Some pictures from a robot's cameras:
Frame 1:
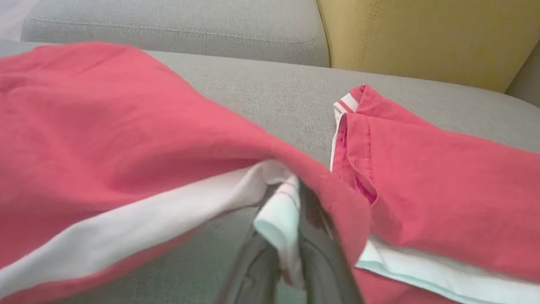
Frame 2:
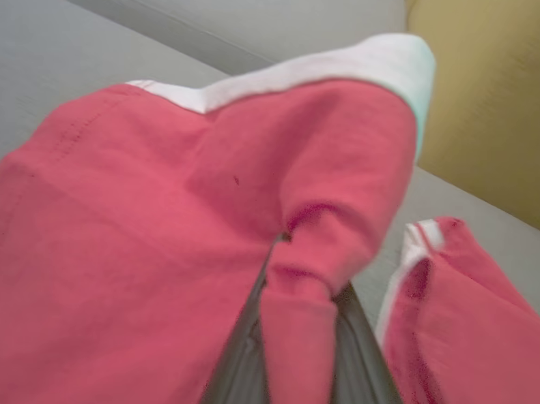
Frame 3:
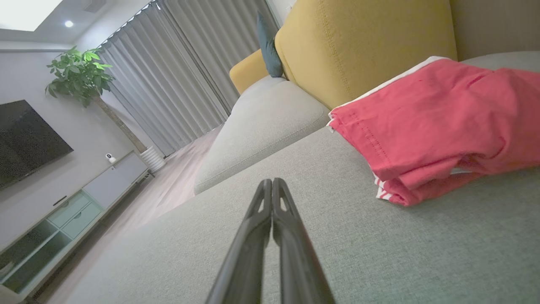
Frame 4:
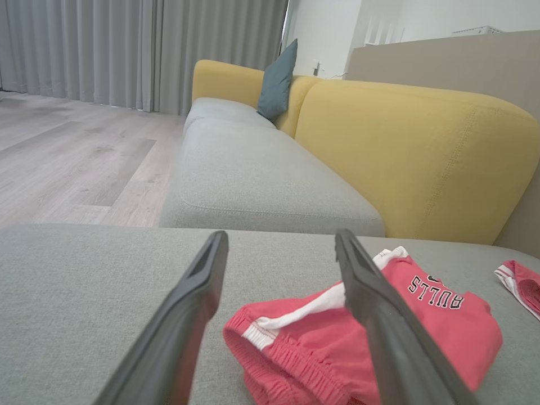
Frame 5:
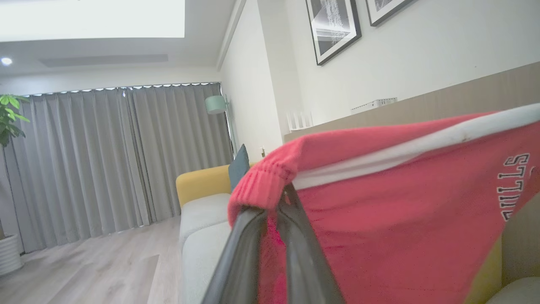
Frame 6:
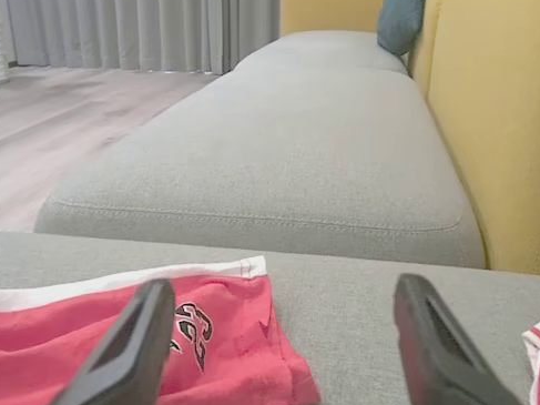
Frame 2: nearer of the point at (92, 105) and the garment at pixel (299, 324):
the garment at pixel (299, 324)
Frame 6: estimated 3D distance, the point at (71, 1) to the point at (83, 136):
207.8 centimetres
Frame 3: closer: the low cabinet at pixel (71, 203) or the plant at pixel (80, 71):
the low cabinet
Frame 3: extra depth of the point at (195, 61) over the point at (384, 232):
323.8 centimetres
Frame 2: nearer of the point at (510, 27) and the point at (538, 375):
the point at (538, 375)
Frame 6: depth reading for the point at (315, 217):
62.4 centimetres
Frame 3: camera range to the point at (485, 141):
14.7 centimetres
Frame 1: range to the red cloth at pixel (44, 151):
11.6 centimetres
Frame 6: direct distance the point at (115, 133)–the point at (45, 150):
32.3 centimetres
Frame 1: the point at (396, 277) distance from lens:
15.7 centimetres
